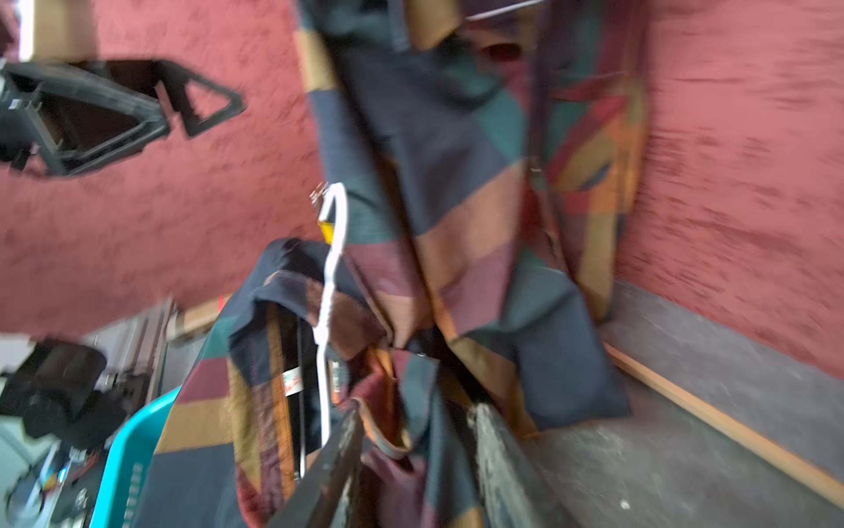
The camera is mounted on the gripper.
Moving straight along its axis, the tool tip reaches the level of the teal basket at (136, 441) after 13.1 centimeters.
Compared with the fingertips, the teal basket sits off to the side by 29.2 centimeters to the left.
